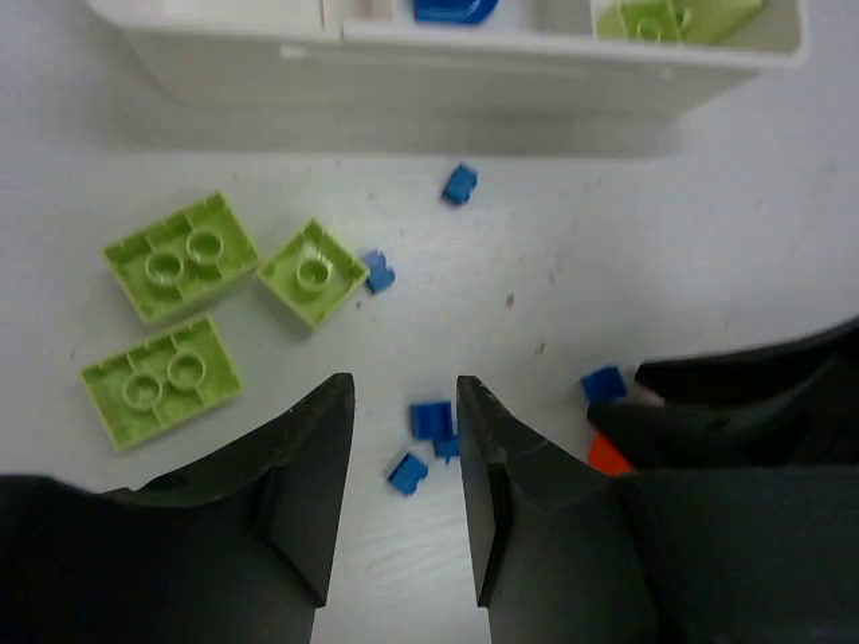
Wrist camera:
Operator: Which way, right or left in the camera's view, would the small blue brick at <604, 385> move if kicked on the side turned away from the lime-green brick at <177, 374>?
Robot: Left
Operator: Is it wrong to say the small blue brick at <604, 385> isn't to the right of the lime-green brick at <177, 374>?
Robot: Yes
